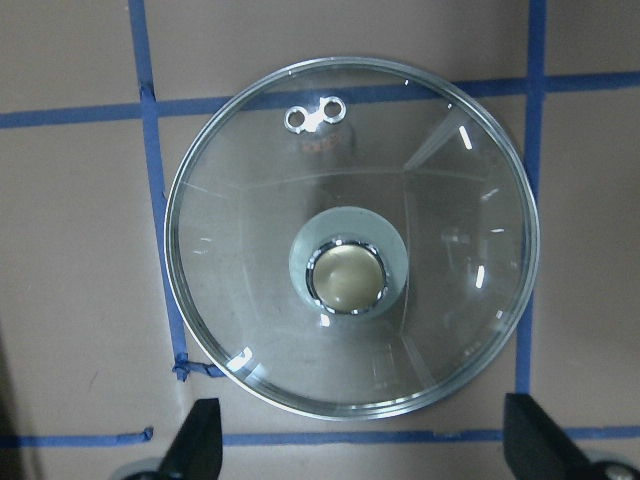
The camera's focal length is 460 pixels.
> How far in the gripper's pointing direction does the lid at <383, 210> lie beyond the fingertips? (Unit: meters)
0.177
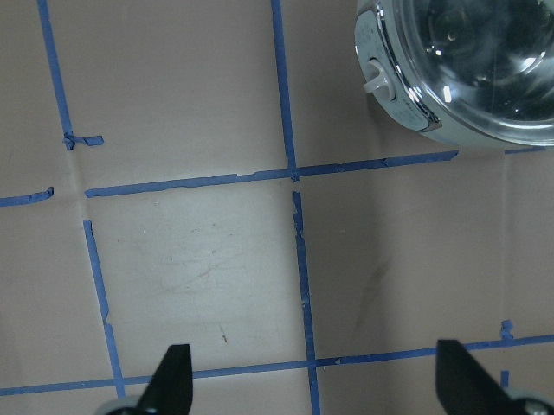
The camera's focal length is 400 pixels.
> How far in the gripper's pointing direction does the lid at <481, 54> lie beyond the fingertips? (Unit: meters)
0.229
